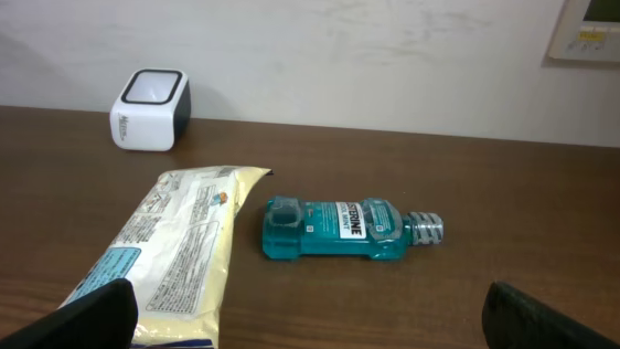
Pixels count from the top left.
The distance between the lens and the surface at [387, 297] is 31.0 cm.
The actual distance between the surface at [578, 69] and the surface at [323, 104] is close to 40.4 cm.
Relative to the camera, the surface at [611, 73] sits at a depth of 55.5 cm.
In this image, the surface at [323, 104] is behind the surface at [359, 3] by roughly 8.4 cm.
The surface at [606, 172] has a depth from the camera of 53.2 cm.
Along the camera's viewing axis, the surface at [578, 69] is 55.5 cm out.
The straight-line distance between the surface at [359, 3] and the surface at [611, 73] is 41.2 cm.
